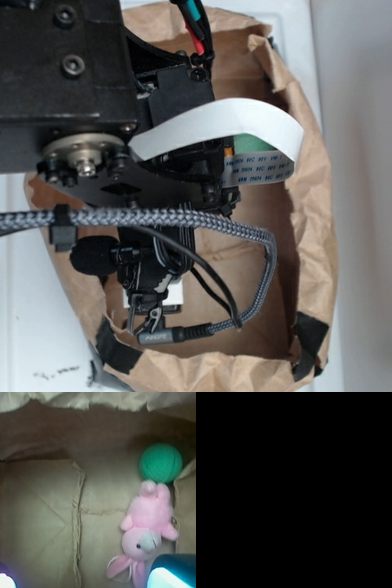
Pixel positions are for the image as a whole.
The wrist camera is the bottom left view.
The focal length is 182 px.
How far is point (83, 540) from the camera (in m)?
0.196
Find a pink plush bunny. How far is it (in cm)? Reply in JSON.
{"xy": [146, 530], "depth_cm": 16.4}
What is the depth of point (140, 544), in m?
0.162
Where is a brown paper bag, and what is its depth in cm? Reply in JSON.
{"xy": [39, 523], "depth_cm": 20.0}
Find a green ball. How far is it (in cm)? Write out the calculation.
Pixel: (160, 462)
Opposite edges: (139, 463), (182, 463)
Apparent size = 182 − 139 = 43 px
Actual size ≈ 3.9 cm
Depth = focal length × actual size ÷ apparent size = 182 × 3.9 ÷ 43 = 16.5 cm
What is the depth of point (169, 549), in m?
0.186
